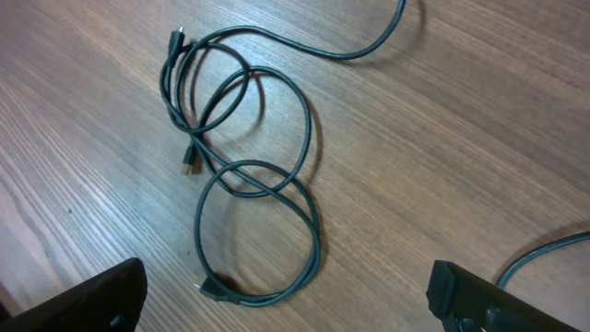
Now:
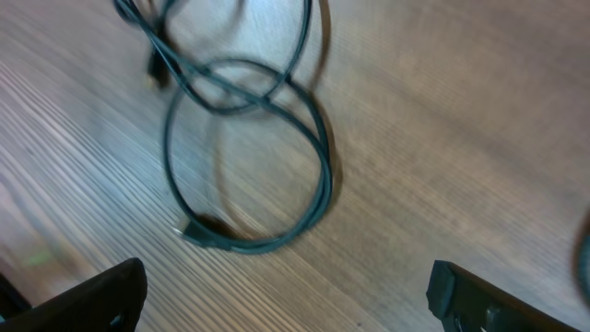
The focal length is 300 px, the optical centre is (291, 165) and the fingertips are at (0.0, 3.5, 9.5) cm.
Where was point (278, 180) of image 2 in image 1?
[280, 249]
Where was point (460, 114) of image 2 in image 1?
[409, 210]
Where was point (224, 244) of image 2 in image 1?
[234, 298]
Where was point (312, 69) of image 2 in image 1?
[309, 169]
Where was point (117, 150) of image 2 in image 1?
[150, 217]
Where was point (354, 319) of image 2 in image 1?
out of view
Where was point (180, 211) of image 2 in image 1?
[199, 269]
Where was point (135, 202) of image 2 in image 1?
[160, 260]
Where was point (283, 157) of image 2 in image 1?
[285, 232]
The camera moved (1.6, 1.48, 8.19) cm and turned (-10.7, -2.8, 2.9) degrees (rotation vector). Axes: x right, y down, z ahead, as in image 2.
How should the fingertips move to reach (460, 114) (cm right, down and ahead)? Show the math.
Match in image 1: (409, 210)
Lens distortion: small
With the camera's turn undone = (409, 210) rotated by (10.7, 2.8, -2.9) degrees = (426, 148)
Shift in x = 426 - 460 = -34 px
Pixels from centre = 426 - 291 = 135 px
Depth = (focal length · move right - pixels from centre · move ahead) / shift = (300 · 1.6 - 135 · 8.19) / (-34) = (480 - 1105.65) / (-34) = -625.65 / (-34) = 18.4 cm
Right of the camera = (x - centre x) · depth / focal length = (460 - 291) · 18.4 / 300 = 10.4 cm
Down from the camera = (y - centre y) · depth / focal length = (114 - 165) · 18.4 / 300 = -3.1 cm
From the fingertips = (right, down, depth) - fingertips = (10.4, -3.1, 18.4) - (0.0, 3.5, 9.5) = (10.4, -6.6, 8.9) cm
Would the fingertips close on that exact spot? no
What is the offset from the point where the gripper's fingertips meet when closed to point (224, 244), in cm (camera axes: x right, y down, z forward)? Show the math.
Match in image 1: (234, 298)
Lens distortion: small
With the camera's turn undone = (234, 298) rotated by (10.7, 2.8, -2.9) degrees = (257, 237)
Shift in x = 257 - 224 = 33 px
Pixels from centre = 257 - 291 = -34 px
Depth = (focal length · move right - pixels from centre · move ahead) / shift = (300 · 1.6 - (-34) · 8.19) / 33 = (480 - (-278.46)) / 33 = 758.46 / 33 = 23.0 cm
Right of the camera = (x - centre x) · depth / focal length = (224 - 291) · 23.0 / 300 = -5.1 cm
Down from the camera = (y - centre y) · depth / focal length = (244 - 165) · 23.0 / 300 = 6.1 cm
From the fingertips = (right, down, depth) - fingertips = (-5.1, 6.1, 23.0) - (0.0, 3.5, 9.5) = (-5.1, 2.6, 13.5) cm
Would the fingertips close on that exact spot? no
